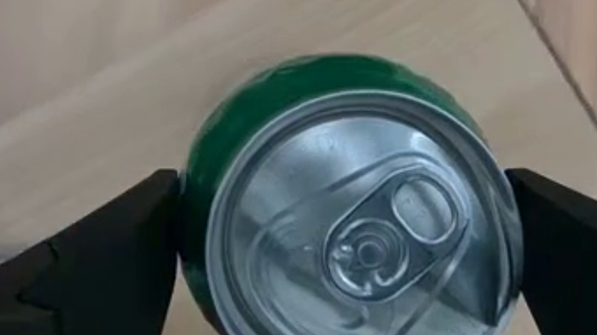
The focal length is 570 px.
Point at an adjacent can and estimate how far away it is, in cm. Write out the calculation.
Position in the image: (353, 239)
Edges: (181, 228), (518, 228)
Size in the image = 518 - 181 = 337 px
Physical size ≈ 5.5 cm
Depth = focal length × physical size / size in the image = 570 × 5.5 / 337 = 9.3 cm
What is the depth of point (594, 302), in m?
0.077
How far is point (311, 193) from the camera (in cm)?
8.9
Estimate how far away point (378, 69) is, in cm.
9.6
